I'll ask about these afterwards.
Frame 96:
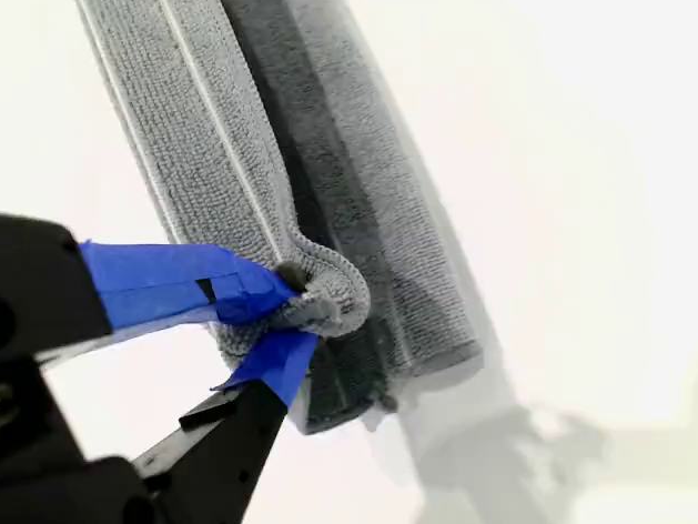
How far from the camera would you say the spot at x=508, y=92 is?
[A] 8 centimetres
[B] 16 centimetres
B

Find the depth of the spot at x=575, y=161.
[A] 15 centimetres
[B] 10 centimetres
A

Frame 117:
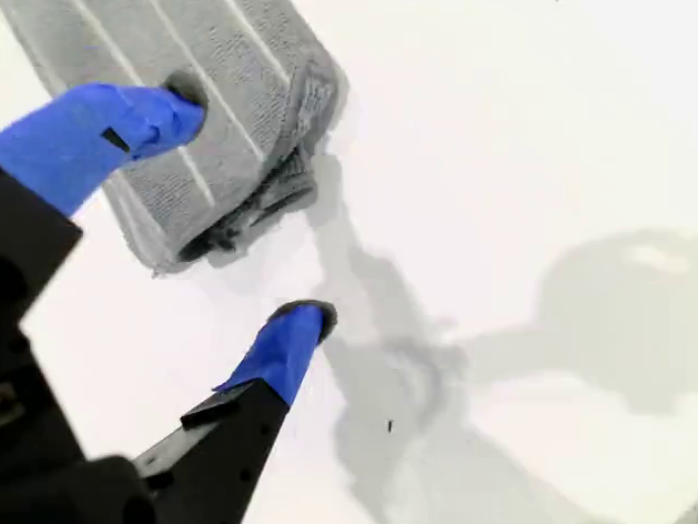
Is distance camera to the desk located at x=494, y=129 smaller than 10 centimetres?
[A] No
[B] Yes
A

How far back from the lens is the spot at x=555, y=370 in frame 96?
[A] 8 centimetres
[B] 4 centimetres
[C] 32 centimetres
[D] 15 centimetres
D

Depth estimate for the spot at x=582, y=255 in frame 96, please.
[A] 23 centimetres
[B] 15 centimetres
B

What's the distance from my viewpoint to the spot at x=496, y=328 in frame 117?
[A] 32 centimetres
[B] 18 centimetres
B

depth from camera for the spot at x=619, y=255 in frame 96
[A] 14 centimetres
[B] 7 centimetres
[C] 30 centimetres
A

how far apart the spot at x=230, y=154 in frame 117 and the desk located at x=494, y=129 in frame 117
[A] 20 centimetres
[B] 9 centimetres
B

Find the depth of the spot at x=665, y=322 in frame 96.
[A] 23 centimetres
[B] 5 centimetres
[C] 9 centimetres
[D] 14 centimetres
D

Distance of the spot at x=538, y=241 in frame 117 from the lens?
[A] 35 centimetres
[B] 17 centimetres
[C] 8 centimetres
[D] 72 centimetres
B

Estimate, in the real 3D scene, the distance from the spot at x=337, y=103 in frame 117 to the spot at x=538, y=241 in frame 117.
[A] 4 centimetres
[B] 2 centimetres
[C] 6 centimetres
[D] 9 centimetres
D

